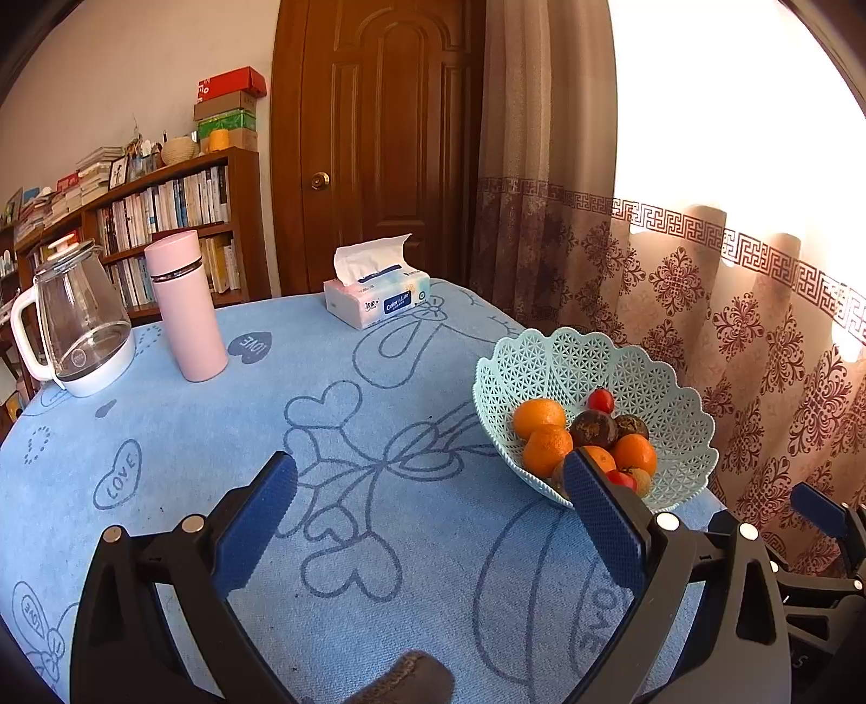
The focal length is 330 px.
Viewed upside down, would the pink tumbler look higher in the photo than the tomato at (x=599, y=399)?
No
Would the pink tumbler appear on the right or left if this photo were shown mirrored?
Right
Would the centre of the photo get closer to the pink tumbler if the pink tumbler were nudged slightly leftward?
No
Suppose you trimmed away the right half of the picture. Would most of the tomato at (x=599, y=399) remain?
No
